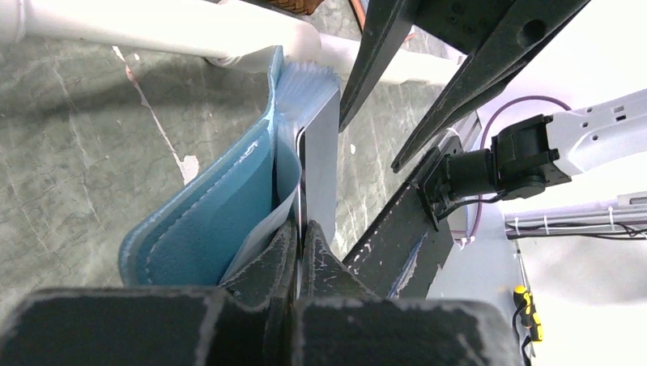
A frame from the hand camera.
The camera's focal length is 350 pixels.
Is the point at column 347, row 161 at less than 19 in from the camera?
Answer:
Yes.
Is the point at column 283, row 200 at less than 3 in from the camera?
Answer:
No.
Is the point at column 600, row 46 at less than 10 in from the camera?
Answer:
No.
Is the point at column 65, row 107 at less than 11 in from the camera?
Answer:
Yes.
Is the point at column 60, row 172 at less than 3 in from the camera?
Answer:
No.
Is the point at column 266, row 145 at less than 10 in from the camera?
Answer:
Yes.
